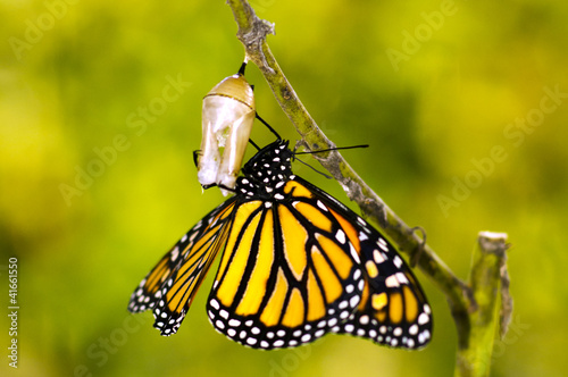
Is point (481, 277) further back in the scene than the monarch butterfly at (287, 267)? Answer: no
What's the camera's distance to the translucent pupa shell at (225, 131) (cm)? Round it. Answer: 16 centimeters
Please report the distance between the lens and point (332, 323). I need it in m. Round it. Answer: 0.20 meters
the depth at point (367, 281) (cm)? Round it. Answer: 21 centimeters
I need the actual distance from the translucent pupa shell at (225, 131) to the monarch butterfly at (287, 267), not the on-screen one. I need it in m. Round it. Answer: 0.07 meters
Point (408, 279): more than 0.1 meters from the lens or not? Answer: yes
